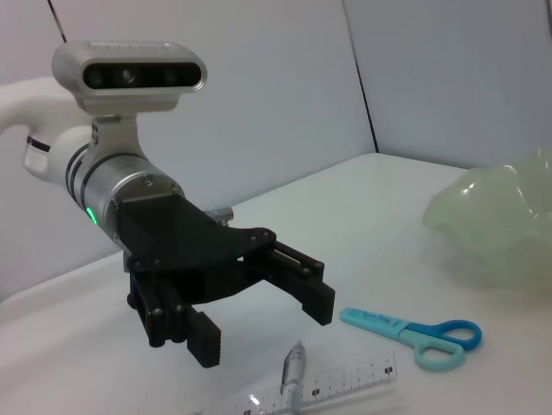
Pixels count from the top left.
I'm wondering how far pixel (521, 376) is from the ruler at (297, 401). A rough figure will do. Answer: approximately 143 millimeters
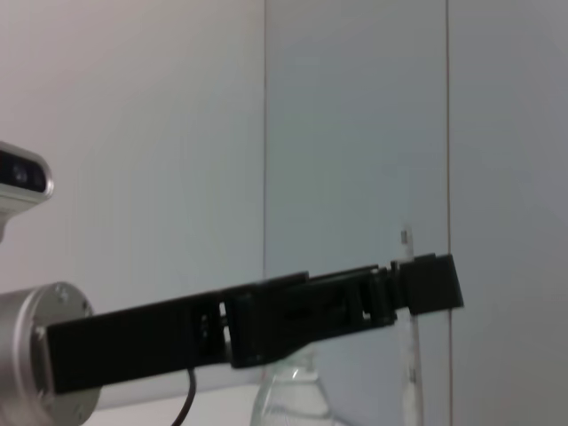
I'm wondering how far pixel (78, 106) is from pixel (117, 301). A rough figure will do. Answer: approximately 275 millimeters
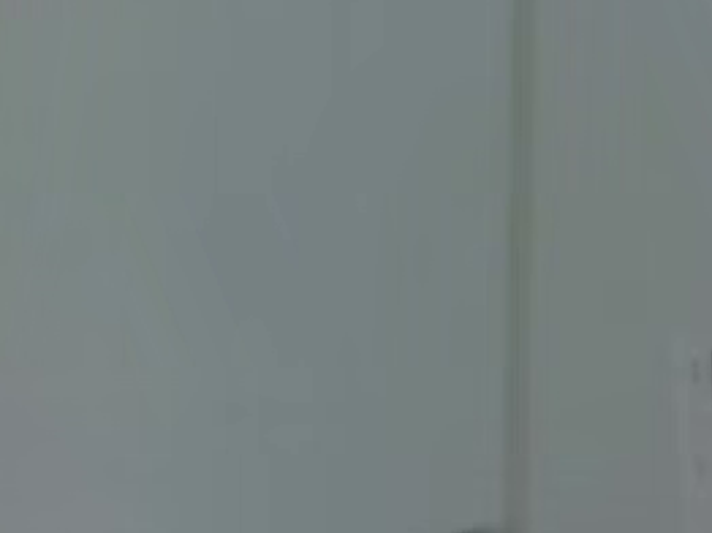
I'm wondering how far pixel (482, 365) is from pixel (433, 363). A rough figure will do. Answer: approximately 25 millimeters
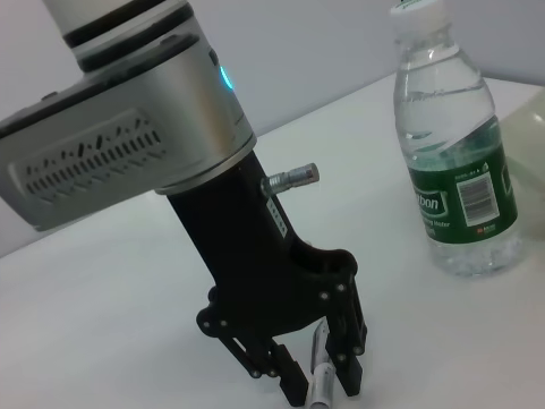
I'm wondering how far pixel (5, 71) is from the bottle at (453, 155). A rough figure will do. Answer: approximately 554 millimeters
